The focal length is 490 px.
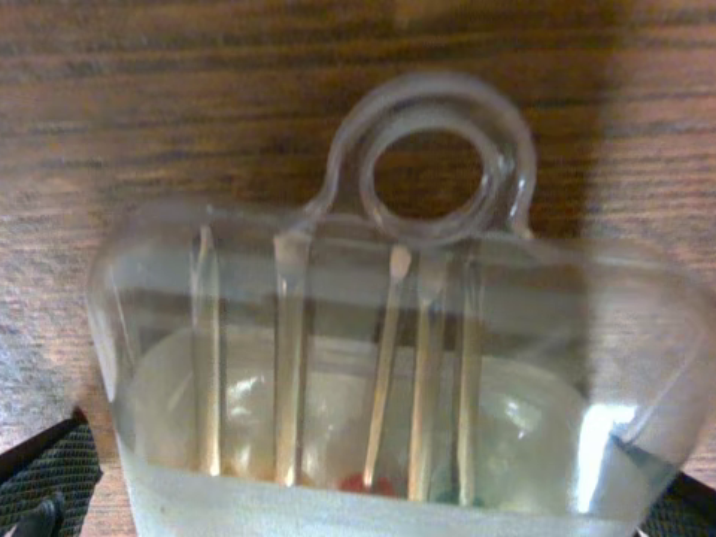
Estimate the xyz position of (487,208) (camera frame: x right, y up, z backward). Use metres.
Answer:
(0.020, 0.009, -0.077)

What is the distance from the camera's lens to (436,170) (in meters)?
0.074

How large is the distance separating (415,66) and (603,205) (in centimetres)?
3.7

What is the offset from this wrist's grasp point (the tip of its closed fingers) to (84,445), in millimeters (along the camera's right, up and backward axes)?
(-45, 1, 6)

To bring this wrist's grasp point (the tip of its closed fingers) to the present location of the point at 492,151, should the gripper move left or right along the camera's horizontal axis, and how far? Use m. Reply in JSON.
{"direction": "right", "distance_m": 0.027}

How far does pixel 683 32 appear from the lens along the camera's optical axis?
0.068m

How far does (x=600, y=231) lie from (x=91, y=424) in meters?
0.099

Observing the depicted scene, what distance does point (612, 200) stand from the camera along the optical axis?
0.256ft

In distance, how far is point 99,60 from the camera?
65mm

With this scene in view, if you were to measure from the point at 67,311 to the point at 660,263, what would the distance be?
101 millimetres

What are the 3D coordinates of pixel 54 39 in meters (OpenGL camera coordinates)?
(-0.042, 0.032, -0.063)

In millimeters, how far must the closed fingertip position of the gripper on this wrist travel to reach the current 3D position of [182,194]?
54

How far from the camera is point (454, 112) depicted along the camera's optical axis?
0.070m

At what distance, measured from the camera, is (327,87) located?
6.8cm

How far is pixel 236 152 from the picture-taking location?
0.071 meters

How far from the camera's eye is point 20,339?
8.3 cm

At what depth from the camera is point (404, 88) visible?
0.068m

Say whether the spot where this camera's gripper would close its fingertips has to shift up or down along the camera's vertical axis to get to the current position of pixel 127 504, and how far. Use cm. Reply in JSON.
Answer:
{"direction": "down", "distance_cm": 1.7}

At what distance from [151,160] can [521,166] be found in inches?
2.20

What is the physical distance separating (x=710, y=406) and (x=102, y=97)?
12.0 cm

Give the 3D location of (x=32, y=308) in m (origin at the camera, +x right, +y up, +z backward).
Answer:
(-0.057, -0.007, -0.080)
